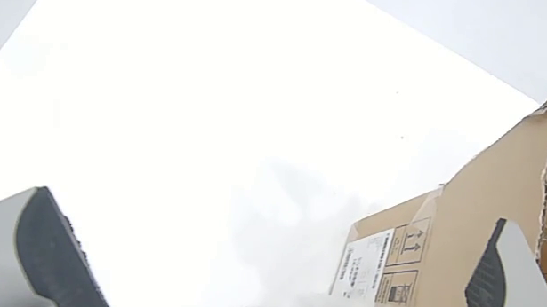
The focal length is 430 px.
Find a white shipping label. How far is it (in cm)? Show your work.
Position in the image: (364, 258)
Opposite edges: (351, 298), (372, 235)
Span in pixels = sqrt((372 - 351)**2 + (298 - 235)**2) = 66 px
Actual span ~ 5.9 cm
Distance = focal length * actual span / span in pixels = 430 * 5.9 / 66 = 38.4 cm
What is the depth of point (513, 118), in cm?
52.8
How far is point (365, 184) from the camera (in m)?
0.456
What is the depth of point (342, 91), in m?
0.472
